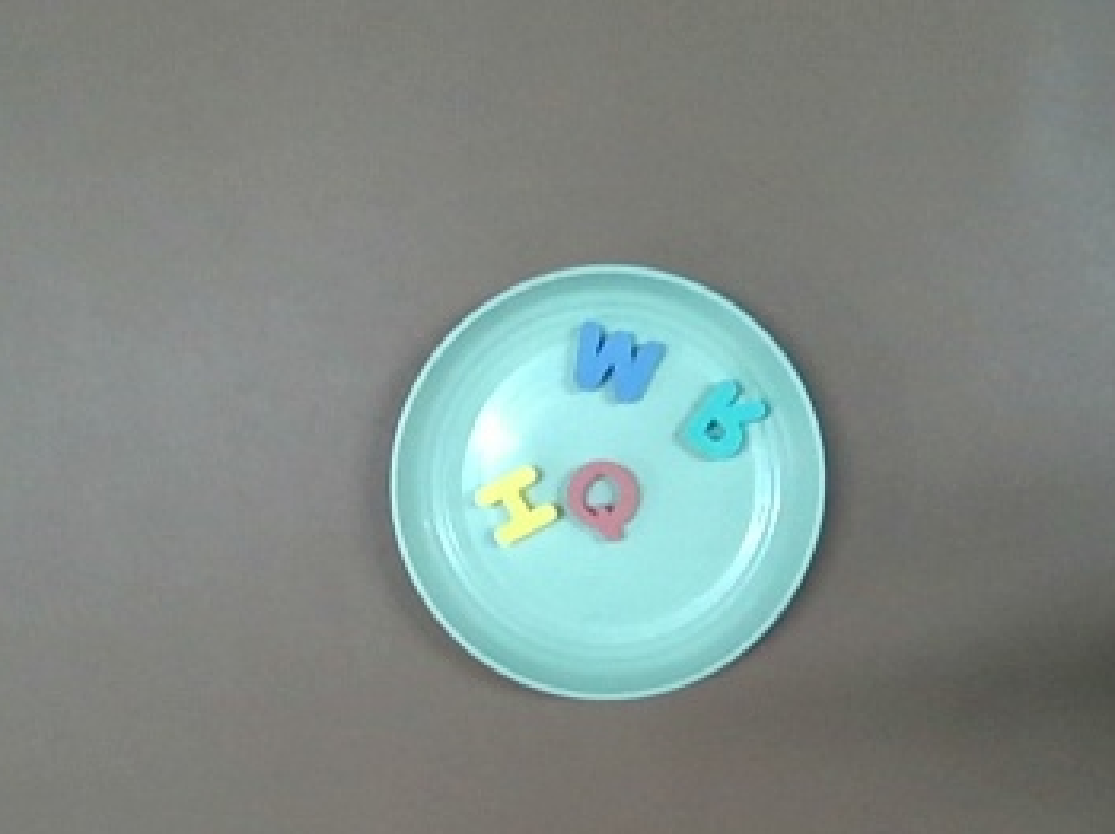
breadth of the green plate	198 mm
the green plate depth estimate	593 mm
